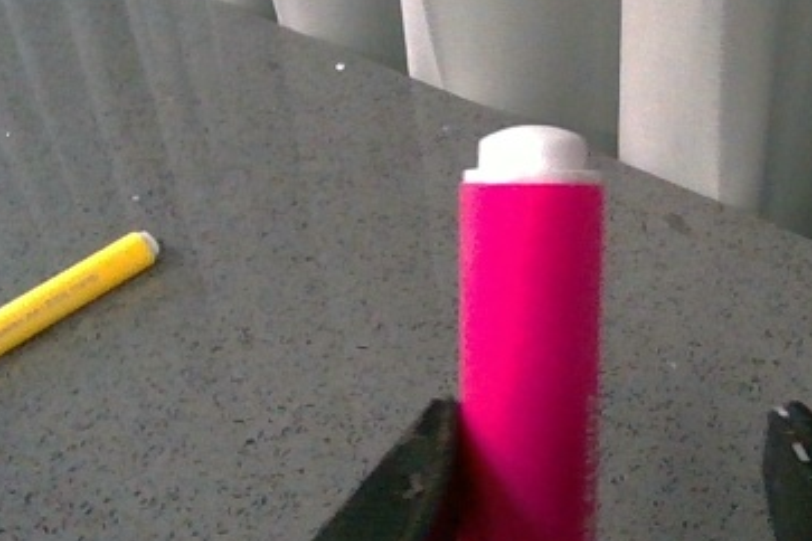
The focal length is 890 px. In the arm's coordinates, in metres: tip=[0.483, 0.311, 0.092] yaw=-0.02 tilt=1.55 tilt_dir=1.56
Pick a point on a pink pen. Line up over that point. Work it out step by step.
Pink pen: at (531, 204)
Going straight down, the gripper lands at: (594, 425)
Offset right in the image ≈ -0.006 m
Offset up in the image ≈ 0.003 m
Image right, in the arm's axes = (cos(yaw), sin(yaw)) = (cos(-0.02), sin(-0.02)) = (1.000, -0.020)
Image up, in the arm's axes = (-sin(yaw), cos(yaw)) = (0.020, 1.000)
Move = offset right * image right + offset up * image up = -0.006 * (1.000, -0.020) + 0.003 * (0.020, 1.000) = (-0.006, 0.003) m
Target = tip + move = (0.483, 0.311) + (-0.006, 0.003) = (0.477, 0.314) m
Distance to move = sqrt((-0.006)^2 + 0.003^2) = 0.007 m
Lined up to begin with (within 0.02 m)? 0.007 < 0.02, so yes
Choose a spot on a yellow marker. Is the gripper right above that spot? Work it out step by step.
Yellow marker: at (19, 320)
Going straight down, the gripper lands at: (594, 425)
Offset right in the image ≈ -0.216 m
Offset up in the image ≈ 0.201 m
Image right, in the arm's axes = (cos(yaw), sin(yaw)) = (cos(-0.02), sin(-0.02)) = (1.000, -0.020)
Image up, in the arm's axes = (-sin(yaw), cos(yaw)) = (0.020, 1.000)
Move = offset right * image right + offset up * image up = -0.216 * (1.000, -0.020) + 0.201 * (0.020, 1.000) = (-0.212, 0.205) m
Target = tip + move = (0.483, 0.311) + (-0.212, 0.205) = (0.271, 0.516) m
Distance to move = sqrt((-0.212)^2 + 0.205^2) = 0.295 m
Lined up (within 0.02 m)? 0.295 >= 0.02, so no
